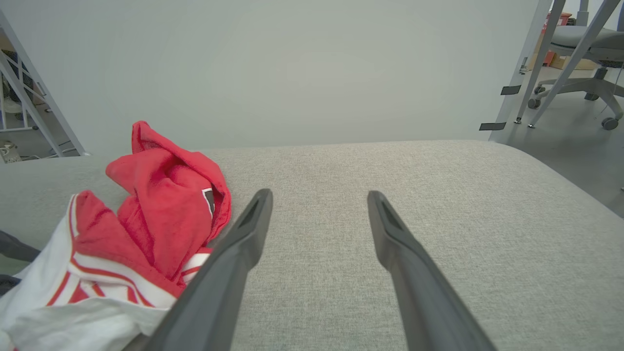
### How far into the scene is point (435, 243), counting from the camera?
Point (435, 243) appears at a camera distance of 0.215 meters.

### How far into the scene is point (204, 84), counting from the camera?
Point (204, 84) appears at a camera distance of 0.572 meters.

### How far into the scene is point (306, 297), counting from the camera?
Point (306, 297) appears at a camera distance of 0.179 meters.

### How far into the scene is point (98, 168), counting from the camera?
Point (98, 168) appears at a camera distance of 0.366 meters.

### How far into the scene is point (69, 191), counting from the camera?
Point (69, 191) appears at a camera distance of 0.310 meters.

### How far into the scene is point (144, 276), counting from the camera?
Point (144, 276) appears at a camera distance of 0.155 meters.

